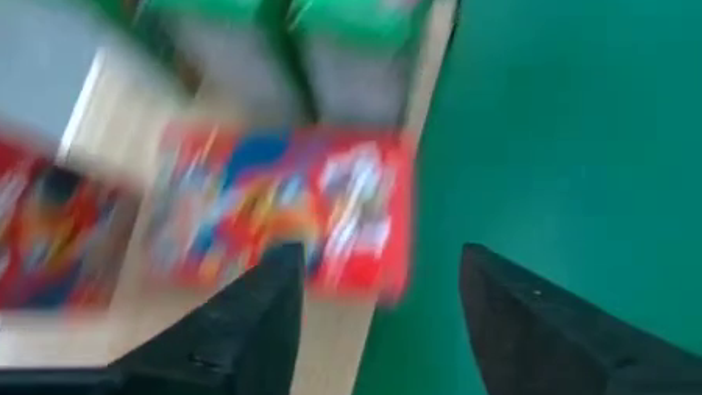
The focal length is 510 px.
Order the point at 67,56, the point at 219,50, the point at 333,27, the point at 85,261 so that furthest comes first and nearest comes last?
the point at 67,56, the point at 85,261, the point at 219,50, the point at 333,27

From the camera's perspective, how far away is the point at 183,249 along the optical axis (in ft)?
0.743

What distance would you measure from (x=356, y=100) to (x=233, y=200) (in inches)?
2.90

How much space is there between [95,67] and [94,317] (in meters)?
0.144

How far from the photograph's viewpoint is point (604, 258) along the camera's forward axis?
0.978 ft

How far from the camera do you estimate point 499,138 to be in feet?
1.030

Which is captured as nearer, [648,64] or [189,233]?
[189,233]

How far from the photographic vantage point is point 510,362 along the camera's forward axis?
0.083 m

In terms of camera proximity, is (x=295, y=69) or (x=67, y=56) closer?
(x=295, y=69)

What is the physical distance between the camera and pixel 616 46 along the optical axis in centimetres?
31.7

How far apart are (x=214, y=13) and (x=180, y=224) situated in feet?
0.322

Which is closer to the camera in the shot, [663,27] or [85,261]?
[85,261]

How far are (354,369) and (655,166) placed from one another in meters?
0.213

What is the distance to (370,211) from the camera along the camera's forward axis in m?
0.225

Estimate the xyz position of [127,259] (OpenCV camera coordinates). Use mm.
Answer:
(-122, 34, 272)

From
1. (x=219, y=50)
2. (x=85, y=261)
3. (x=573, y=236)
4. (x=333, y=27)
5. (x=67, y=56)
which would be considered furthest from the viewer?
(x=67, y=56)

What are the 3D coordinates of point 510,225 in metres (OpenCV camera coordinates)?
(0.095, 0.017, 0.305)

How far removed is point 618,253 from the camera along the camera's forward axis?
0.298m

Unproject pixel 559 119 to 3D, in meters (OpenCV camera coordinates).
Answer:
(0.128, -0.048, 0.313)

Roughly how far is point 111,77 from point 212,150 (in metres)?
0.106

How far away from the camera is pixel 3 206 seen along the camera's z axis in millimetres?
183

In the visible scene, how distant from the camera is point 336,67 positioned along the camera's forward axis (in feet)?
0.668

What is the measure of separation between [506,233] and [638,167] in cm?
8.9
